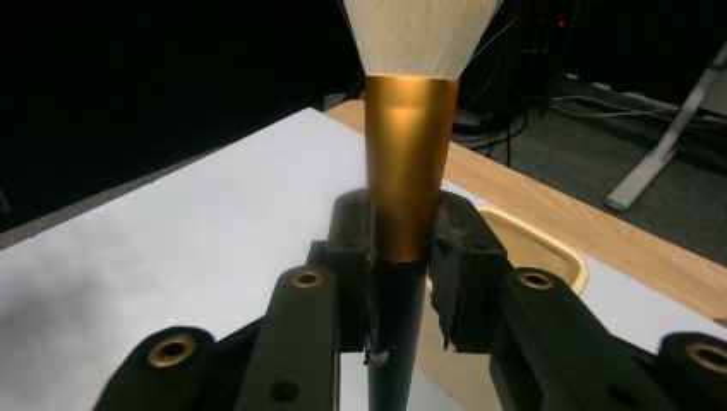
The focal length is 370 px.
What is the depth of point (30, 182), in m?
0.853
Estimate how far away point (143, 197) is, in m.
0.433
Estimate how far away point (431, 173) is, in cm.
7.8
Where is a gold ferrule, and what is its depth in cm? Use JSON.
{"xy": [410, 101], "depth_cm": 7.1}
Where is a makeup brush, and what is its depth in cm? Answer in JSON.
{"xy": [417, 36], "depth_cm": 6.6}
